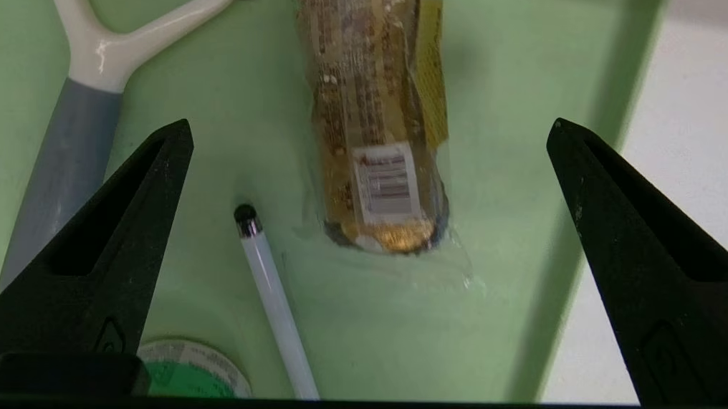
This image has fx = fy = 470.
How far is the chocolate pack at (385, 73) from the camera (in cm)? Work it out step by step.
Actual span: about 4.0 cm
Opposite edges: (308, 74), (442, 73)
Span in pixels = sqrt((442 - 308)^2 + (74 - 73)^2) = 134 px
Depth = focal length * actual span / span in pixels = 470 * 4.0 / 134 = 14.0 cm
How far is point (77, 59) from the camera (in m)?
0.148
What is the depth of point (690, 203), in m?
0.182
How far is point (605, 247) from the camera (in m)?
0.092
